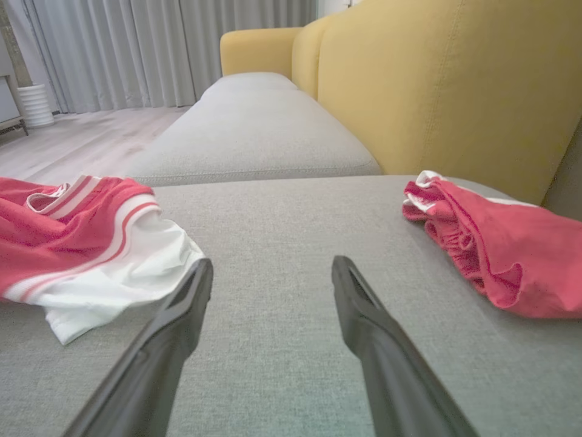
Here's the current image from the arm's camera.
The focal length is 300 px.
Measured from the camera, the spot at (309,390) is 16 centimeters away.
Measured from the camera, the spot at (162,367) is 7 centimeters away.
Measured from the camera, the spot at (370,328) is 8 centimeters away.
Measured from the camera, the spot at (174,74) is 334 centimeters away.
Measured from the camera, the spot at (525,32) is 49 centimeters away.
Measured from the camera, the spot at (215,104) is 117 centimeters away.
